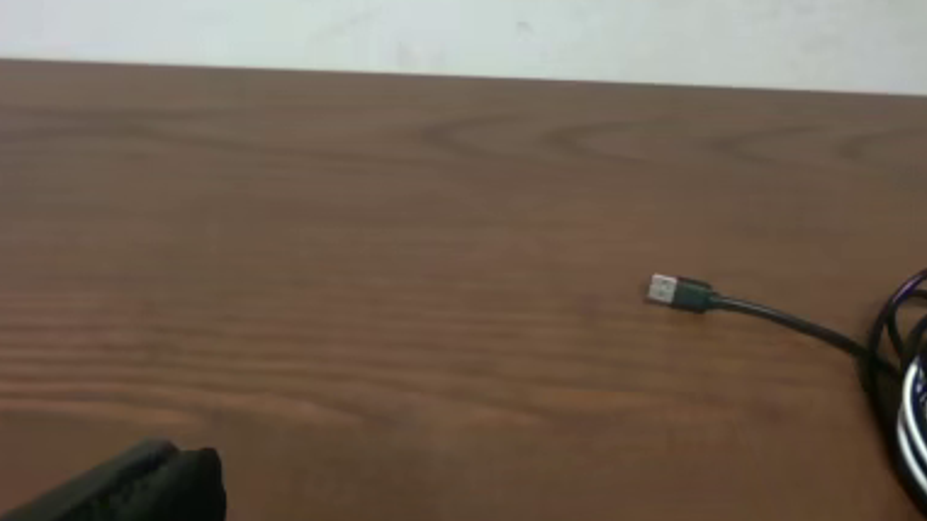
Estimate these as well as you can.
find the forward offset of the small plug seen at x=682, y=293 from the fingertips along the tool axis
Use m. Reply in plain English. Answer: Looks like 0.259 m.
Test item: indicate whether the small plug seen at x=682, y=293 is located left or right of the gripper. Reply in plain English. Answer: Confirmed: right.
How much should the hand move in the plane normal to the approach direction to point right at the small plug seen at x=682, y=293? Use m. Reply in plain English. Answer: Move the gripper 0.049 m to the right and 0.135 m down.
